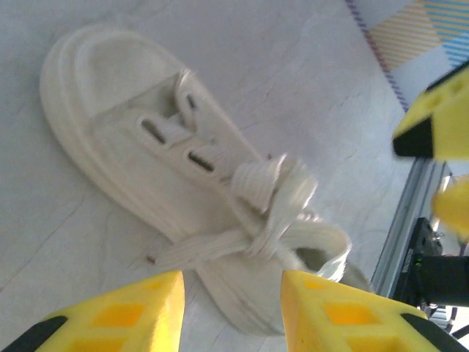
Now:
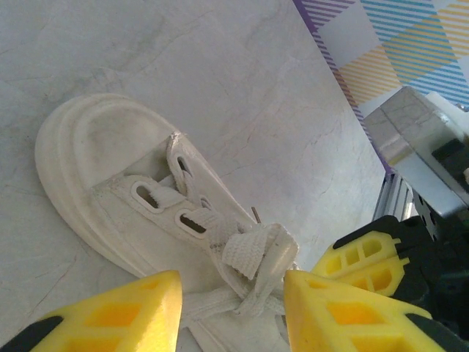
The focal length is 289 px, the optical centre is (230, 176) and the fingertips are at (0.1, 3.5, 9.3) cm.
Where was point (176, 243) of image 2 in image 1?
[185, 181]
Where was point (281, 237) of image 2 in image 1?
[297, 170]
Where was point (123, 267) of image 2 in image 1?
[133, 210]
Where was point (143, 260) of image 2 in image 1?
[149, 198]
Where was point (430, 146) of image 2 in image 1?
out of view
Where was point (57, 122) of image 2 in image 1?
[58, 50]
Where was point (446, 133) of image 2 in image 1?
out of view
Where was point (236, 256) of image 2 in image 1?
[246, 183]
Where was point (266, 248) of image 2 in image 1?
[279, 182]
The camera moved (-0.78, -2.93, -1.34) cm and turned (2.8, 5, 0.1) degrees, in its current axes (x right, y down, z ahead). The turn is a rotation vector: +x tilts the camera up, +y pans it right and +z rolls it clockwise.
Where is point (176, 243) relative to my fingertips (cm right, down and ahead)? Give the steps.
In image 1: (185, 181)
Lens distortion: small
Corrected for the turn = (185, 181) rotated by (-2.8, -5, -0.1) degrees = (159, 195)
Parallax in y = 195 − 243 = -48 px
Pixels from centre = 195 − 176 = 19 px
Depth = (focal length × move down − pixels from centre × move ahead) / parallax = (289 × (-2.93) − 19 × (-1.34)) / (-48) = (-846.77 − (-25.46)) / (-48) = -821.31 / (-48) = 17.1 cm
Right of the camera = (x − centre x) × depth / focal length = (176 − 230) × 17.1 / 289 = -3.2 cm
Down from the camera = (y − centre y) × depth / focal length = (243 − 176) × 17.1 / 289 = 4.0 cm
From the fingertips = (right, down, depth) − fingertips = (-3.2, 4.0, 17.1) − (0.1, 3.5, 9.3) = (-3.3, 0.5, 7.8) cm
Between the fingers? no
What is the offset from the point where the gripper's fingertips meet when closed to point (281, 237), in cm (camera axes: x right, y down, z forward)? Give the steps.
In image 1: (297, 170)
Lens distortion: small
Corrected for the turn = (297, 170) rotated by (-2.8, -5, -0.1) degrees = (271, 184)
Parallax in y = 184 − 237 = -53 px
Pixels from centre = 184 − 176 = 8 px
Depth = (focal length × move down − pixels from centre × move ahead) / parallax = (289 × (-2.93) − 8 × (-1.34)) / (-53) = (-846.77 − (-10.72)) / (-53) = -836.05 / (-53) = 15.8 cm
Right of the camera = (x − centre x) × depth / focal length = (281 − 230) × 15.8 / 289 = 2.8 cm
Down from the camera = (y − centre y) × depth / focal length = (237 − 176) × 15.8 / 289 = 3.3 cm
From the fingertips = (right, down, depth) − fingertips = (2.8, 3.3, 15.8) − (0.1, 3.5, 9.3) = (2.7, -0.2, 6.5) cm
Between the fingers? no
